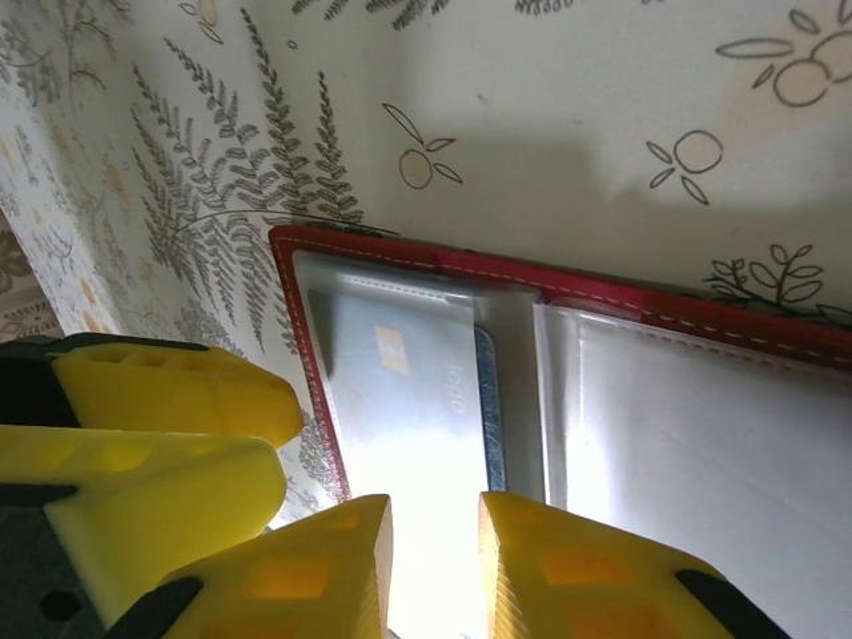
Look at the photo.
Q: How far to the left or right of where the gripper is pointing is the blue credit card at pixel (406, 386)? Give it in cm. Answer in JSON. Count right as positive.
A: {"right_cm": -0.6}
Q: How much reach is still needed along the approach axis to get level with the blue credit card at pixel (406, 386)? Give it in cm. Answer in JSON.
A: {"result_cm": 3.4}
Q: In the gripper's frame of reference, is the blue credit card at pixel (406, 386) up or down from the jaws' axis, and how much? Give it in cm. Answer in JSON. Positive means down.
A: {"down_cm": -0.6}
